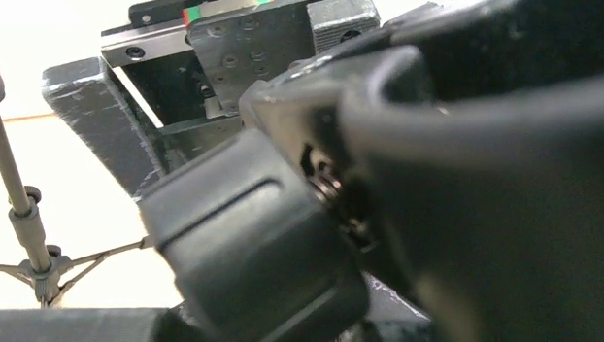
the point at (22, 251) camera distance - 47cm
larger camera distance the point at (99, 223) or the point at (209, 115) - the point at (99, 223)
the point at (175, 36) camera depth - 14cm
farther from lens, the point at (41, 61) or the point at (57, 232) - the point at (41, 61)
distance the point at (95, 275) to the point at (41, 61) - 38cm
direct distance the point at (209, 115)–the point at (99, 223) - 41cm
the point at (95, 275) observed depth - 47cm
